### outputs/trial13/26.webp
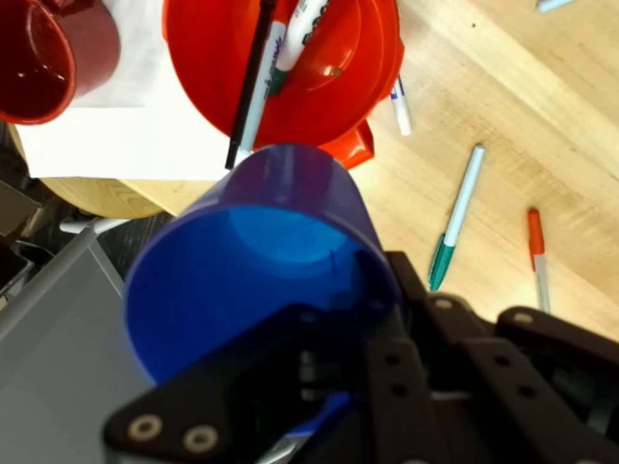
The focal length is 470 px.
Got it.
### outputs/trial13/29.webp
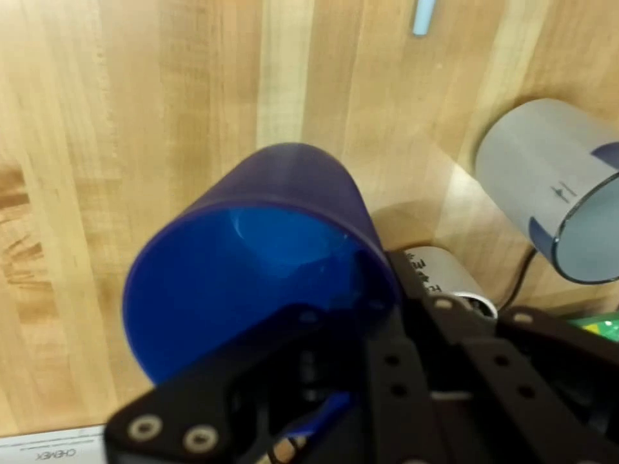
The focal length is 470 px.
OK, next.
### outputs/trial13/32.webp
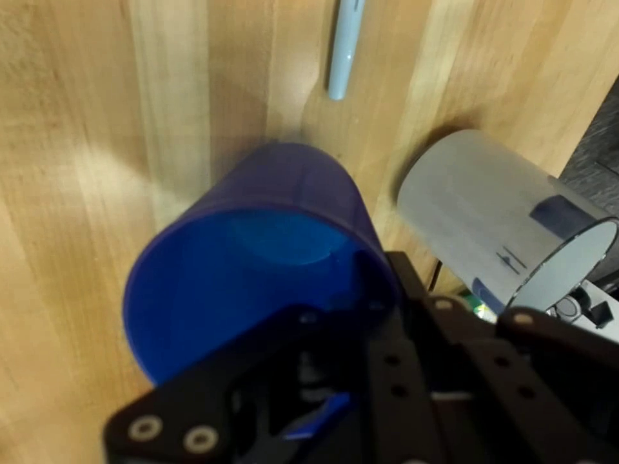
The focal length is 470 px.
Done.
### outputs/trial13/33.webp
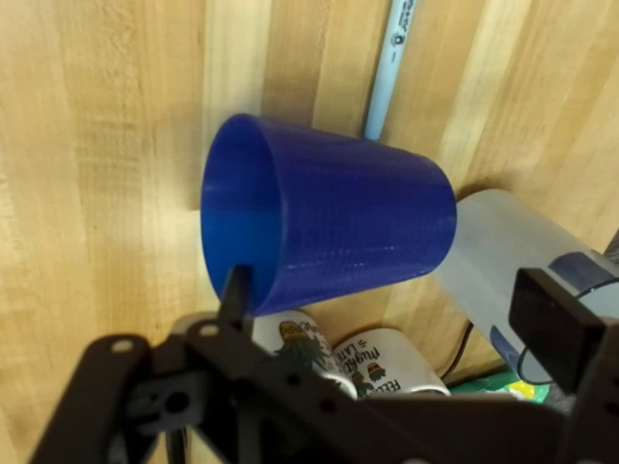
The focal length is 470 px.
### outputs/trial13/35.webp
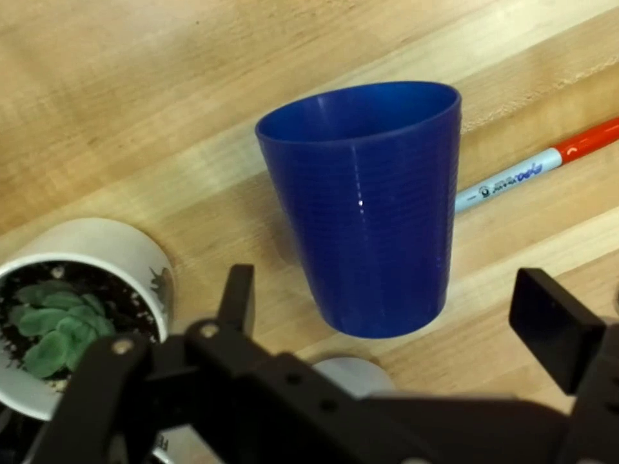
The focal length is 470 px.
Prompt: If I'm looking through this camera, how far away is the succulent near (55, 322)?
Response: 202mm

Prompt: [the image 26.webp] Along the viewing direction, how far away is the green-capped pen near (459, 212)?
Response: 398mm

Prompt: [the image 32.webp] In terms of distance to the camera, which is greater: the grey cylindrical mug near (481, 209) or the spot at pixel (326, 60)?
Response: the grey cylindrical mug near (481, 209)

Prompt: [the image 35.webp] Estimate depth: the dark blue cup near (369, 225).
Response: 174mm

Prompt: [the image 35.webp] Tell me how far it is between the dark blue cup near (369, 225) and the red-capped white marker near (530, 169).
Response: 122mm

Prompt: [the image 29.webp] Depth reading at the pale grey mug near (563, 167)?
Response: 240mm

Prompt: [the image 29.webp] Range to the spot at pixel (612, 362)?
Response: 105mm

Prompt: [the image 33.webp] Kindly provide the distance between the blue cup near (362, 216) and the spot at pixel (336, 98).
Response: 81mm

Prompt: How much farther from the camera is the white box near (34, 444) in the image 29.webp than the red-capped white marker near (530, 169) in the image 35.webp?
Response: 154mm

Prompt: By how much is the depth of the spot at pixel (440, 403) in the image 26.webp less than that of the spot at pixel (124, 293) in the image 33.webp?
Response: 151mm

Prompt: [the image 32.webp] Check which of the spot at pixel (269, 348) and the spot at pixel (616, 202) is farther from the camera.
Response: the spot at pixel (616, 202)

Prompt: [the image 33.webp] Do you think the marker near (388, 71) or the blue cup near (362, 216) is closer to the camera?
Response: the blue cup

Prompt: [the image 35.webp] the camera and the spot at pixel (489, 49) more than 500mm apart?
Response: no

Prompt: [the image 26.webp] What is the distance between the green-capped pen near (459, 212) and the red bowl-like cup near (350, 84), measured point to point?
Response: 145mm

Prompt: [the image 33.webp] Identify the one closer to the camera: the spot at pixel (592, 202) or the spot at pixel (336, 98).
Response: the spot at pixel (336, 98)

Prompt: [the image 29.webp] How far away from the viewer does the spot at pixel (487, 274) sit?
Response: 383mm

